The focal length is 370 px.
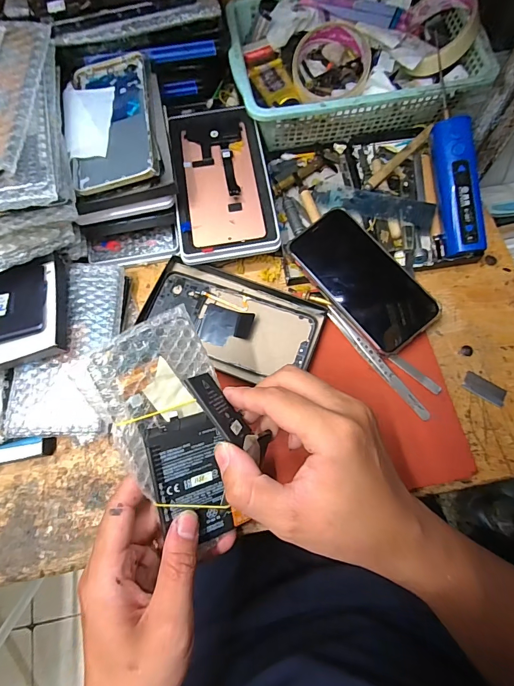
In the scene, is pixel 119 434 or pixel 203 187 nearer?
pixel 119 434

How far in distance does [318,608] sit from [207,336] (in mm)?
316

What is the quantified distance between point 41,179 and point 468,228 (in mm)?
379

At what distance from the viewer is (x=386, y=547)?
211 millimetres

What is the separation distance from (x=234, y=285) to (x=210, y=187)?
0.339 ft

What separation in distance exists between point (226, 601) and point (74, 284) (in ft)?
1.252

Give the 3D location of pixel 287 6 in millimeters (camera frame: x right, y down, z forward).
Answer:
(34, -378, 422)

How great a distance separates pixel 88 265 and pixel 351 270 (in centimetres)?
26.2

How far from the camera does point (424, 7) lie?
0.417 meters

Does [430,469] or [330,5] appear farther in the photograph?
[330,5]

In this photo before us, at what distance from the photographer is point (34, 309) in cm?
34.8

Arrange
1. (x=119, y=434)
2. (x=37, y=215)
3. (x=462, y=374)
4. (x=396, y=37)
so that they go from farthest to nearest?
(x=396, y=37), (x=462, y=374), (x=37, y=215), (x=119, y=434)

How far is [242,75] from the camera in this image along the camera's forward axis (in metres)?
0.396

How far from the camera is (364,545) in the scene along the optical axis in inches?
8.25

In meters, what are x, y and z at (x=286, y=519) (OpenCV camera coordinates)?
(0.016, 0.096, 0.204)

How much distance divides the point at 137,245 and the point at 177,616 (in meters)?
0.329

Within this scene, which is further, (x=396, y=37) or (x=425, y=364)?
(x=396, y=37)

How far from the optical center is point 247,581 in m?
0.442

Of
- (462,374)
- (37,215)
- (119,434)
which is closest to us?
(119,434)

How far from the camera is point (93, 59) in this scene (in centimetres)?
38.2

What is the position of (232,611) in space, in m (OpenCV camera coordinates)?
(-0.028, 0.303, 0.423)

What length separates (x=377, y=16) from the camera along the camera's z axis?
420 millimetres

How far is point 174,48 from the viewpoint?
38.7 centimetres
